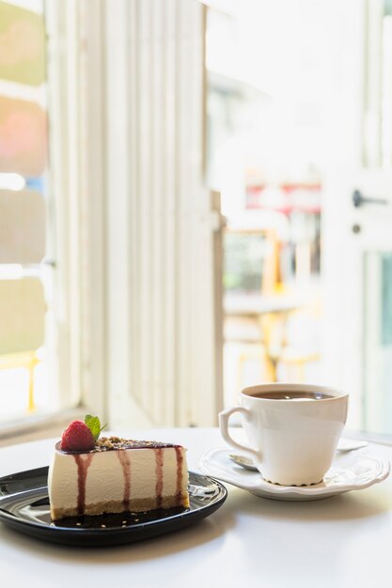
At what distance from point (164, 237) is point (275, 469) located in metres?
1.73

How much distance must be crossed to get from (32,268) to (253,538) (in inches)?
66.1

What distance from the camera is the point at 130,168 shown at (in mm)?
2375

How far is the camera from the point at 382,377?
260cm

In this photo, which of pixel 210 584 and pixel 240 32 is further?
pixel 240 32

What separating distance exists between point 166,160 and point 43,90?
0.44m

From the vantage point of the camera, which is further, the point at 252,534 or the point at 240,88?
the point at 240,88

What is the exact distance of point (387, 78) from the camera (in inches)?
99.3

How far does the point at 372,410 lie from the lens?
2.61 m

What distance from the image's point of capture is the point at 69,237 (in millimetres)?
2297

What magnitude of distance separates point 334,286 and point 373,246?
8.6 inches

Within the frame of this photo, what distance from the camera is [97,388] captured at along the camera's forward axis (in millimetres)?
2371

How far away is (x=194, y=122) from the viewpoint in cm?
234

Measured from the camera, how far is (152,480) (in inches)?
26.0

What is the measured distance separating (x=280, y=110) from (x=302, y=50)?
3.73 metres

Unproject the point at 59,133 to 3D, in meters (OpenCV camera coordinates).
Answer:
(-0.41, -0.49, 2.23)

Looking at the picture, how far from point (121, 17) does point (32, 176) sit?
2.01 ft

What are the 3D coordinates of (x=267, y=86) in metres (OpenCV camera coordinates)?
(0.39, -1.13, 4.02)

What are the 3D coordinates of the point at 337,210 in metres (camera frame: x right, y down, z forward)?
(0.51, -0.30, 2.62)

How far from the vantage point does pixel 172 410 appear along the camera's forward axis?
2.43 meters

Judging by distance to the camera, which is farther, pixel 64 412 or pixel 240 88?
pixel 240 88

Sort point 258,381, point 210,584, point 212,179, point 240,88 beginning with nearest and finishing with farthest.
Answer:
point 210,584 < point 212,179 < point 258,381 < point 240,88

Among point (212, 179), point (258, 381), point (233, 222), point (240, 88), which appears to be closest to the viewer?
point (212, 179)
